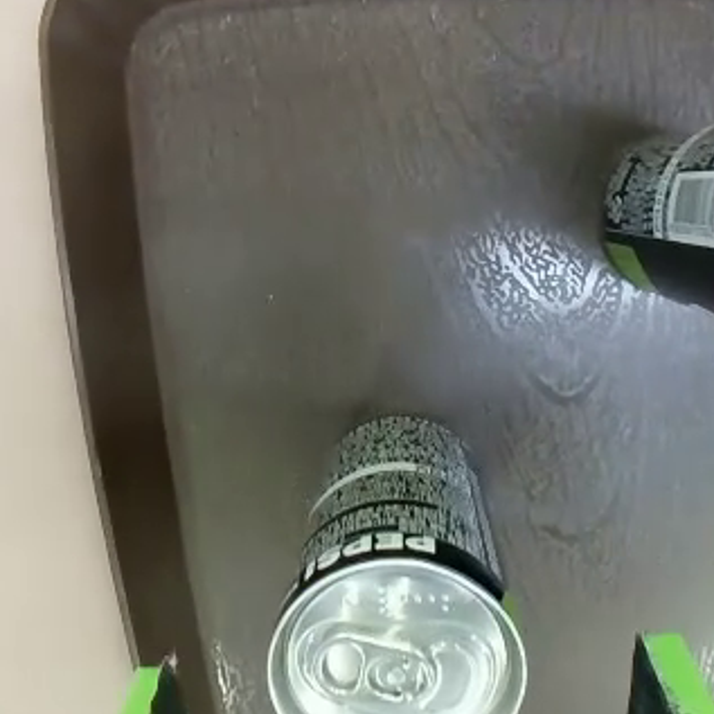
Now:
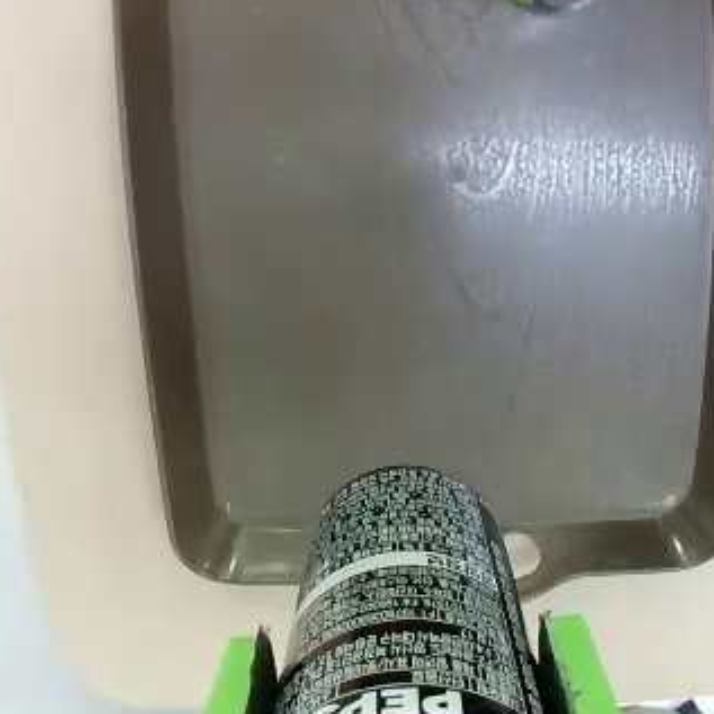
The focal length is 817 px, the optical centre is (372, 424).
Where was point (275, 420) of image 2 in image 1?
out of view
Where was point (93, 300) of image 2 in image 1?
[85, 654]
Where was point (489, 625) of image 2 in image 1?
moved
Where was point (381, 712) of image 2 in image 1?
moved
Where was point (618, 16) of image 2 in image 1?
out of view
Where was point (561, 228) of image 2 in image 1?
[672, 562]
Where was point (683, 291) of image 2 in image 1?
out of view
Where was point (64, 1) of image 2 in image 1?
[1, 277]
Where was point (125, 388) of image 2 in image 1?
out of view
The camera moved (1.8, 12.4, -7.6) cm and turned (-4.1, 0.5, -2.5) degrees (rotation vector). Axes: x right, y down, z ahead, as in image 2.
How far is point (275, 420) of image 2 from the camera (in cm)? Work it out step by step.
In image 1: out of view, so can't triangulate
Estimated depth ≈ 39.8 cm
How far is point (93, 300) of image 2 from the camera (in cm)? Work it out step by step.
In image 1: (85, 654)
Lens distortion: too large to triangulate
Estimated depth ≈ 38.0 cm
